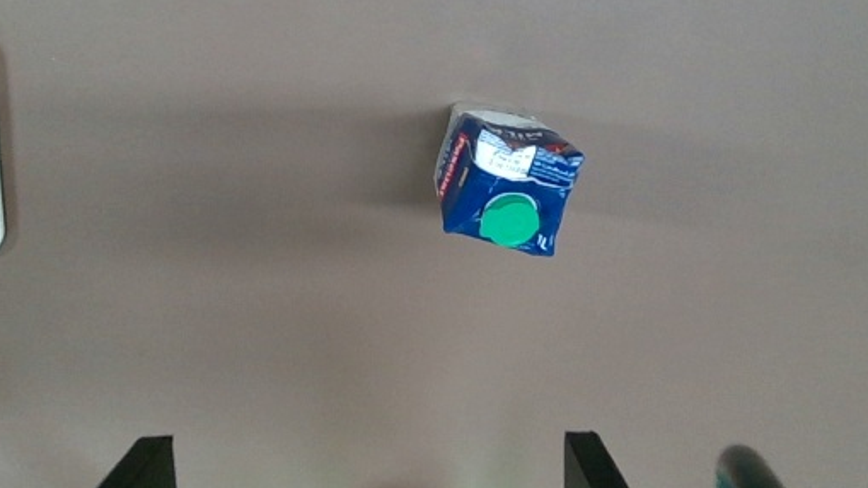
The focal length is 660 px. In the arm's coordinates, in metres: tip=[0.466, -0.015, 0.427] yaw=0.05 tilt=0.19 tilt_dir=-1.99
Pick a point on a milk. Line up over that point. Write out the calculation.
Milk: at (503, 180)
Spot straight below the gripper: (437, 133)
Error right in the image ~ 0.045 m
Error up in the image ~ 0.010 m (measured in the arm's xy plane; from this camera angle, the point appears below the landing spot)
Image right, in the arm's axes = (cos(yaw), sin(yaw)) = (cos(0.05), sin(0.05)) = (0.999, 0.050)
Image up, in the arm's axes = (-sin(yaw), cos(yaw)) = (-0.050, 0.999)
Move = error right * image right + error up * image up = 0.045 * (0.999, 0.050) + 0.010 * (-0.050, 0.999) = (0.044, 0.012) m
Target = tip + move = (0.466, -0.015) + (0.044, 0.012) = (0.510, -0.003) m
Distance to move = sqrt(0.044**2 + 0.012**2) = 0.046 m
Already lined up (within 0.02 m)? 0.046 >= 0.02, so no
